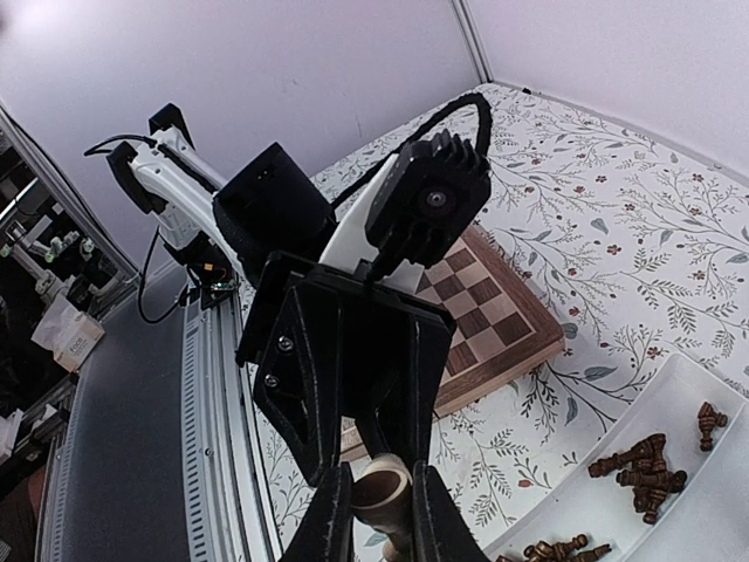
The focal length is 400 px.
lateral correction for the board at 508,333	right
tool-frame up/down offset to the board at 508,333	down: 0.118 m
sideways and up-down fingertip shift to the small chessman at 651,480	right: 0.206 m; down: 0.146 m
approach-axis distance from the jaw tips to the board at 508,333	0.249 m
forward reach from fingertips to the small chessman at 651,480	0.076 m
